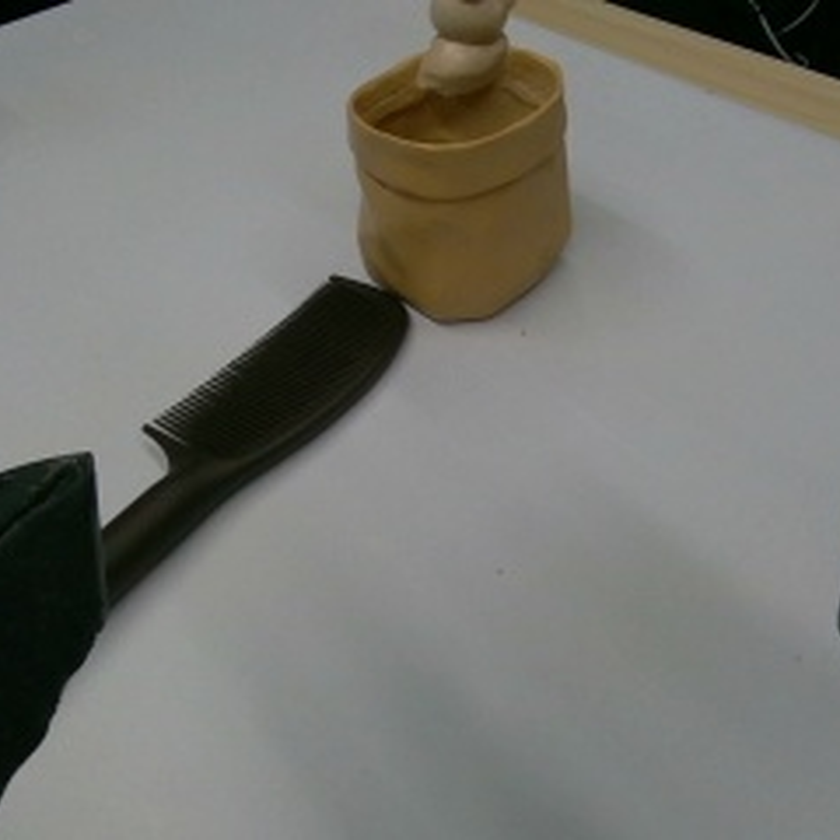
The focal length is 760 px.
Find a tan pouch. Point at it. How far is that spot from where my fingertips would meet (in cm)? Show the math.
Where the fingertips would meet: pixel (454, 464), depth: about 11.2 cm
Tan pouch: pixel (460, 159), depth: about 24.2 cm
Forward = object depth - fingertip depth = 24.2 - 11.2 = 13.0 cm
Right of the fingertips: about 1.2 cm
Down from the fingertips: about -8.9 cm
Total distance = sqrt(forward^2 + right^2 + down^2) = sqrt(13.0^2 + 1.2^2 + (-8.9)^2) = 15.8 cm
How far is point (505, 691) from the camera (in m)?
0.206
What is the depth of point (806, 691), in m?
0.198
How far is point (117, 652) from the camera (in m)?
0.223
